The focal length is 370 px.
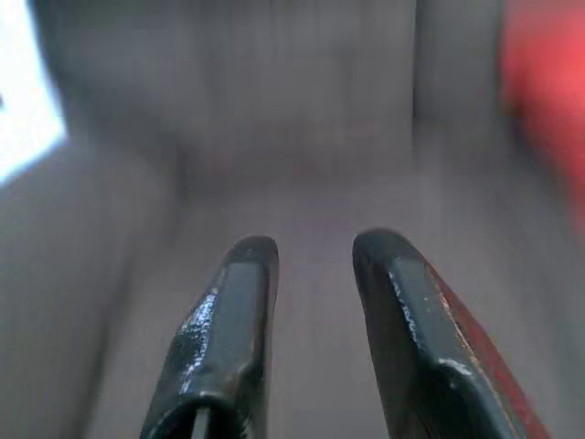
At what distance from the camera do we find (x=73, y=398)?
0.345m

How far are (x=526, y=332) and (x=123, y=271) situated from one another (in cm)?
47.0

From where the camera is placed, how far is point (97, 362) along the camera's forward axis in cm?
38.3

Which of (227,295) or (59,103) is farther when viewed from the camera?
(59,103)

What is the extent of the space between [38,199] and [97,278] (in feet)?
0.432

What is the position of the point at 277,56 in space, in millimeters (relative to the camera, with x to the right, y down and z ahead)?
(-24, -256, 612)

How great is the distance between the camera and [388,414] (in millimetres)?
75

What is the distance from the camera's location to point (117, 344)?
411mm

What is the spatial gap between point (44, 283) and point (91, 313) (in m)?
0.057

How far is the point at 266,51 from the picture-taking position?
1.994ft

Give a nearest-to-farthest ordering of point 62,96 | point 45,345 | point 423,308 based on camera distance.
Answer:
point 423,308 < point 45,345 < point 62,96

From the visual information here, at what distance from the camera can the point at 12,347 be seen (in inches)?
12.84

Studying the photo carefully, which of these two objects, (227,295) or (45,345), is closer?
(227,295)

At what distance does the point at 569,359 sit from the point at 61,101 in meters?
0.844

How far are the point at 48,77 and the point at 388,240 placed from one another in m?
0.766

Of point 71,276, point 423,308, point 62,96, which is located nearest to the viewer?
point 423,308

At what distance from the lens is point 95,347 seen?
388 mm

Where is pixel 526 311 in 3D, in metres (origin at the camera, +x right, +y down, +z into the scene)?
(0.258, 0.111, 0.399)

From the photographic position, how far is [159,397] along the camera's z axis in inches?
2.23

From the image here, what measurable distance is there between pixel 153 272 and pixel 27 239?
0.146 m

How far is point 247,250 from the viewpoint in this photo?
0.082 metres

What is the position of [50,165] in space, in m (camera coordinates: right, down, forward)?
(-0.345, -0.063, 0.524)
